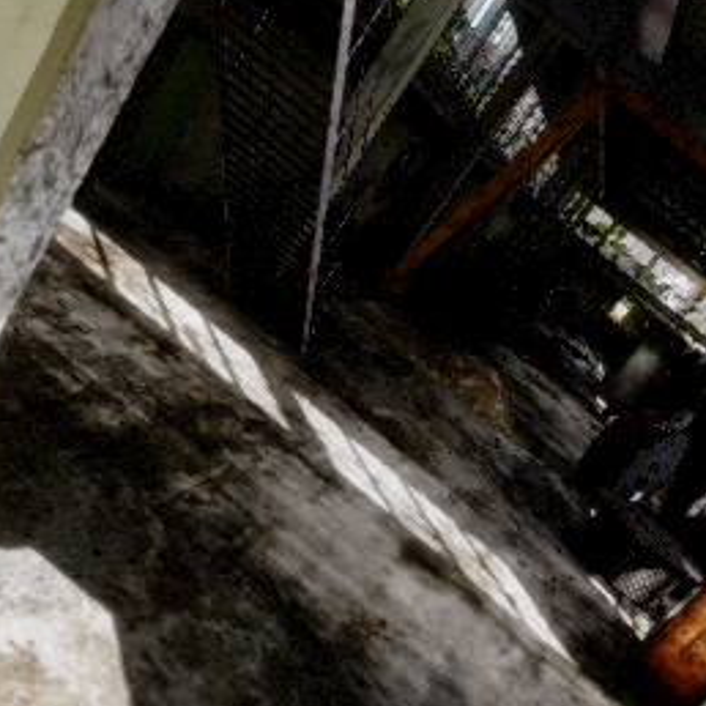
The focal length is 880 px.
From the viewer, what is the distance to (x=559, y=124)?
20.4 meters

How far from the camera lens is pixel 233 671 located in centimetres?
531

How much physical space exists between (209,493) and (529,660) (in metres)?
3.71

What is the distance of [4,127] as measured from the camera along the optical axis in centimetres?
155

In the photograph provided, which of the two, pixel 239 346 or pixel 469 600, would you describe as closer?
pixel 469 600

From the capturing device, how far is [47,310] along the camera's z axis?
847 centimetres

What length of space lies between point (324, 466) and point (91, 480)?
3542 millimetres

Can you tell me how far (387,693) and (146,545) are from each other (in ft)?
6.86

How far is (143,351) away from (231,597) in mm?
3680

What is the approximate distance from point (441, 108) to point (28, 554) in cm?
1562

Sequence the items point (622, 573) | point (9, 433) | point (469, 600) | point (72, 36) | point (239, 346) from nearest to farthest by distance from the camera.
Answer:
point (72, 36) → point (9, 433) → point (469, 600) → point (239, 346) → point (622, 573)

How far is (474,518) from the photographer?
36.9 ft

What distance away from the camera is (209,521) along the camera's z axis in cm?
684

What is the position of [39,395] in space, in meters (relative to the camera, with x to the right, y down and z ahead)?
(-2.44, 0.40, 6.94)

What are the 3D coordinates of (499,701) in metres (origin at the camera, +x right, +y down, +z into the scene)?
(1.29, 3.08, 7.19)

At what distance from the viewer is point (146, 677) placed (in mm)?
4782

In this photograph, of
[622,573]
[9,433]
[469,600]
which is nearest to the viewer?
[9,433]

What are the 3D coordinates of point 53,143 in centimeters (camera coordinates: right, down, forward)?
(-56, -36, 175)

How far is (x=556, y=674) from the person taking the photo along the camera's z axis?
8.50 metres

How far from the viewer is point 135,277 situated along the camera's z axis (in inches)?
431

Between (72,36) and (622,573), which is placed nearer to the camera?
(72,36)

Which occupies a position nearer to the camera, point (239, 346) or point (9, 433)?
point (9, 433)

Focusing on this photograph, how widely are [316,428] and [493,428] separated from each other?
717cm
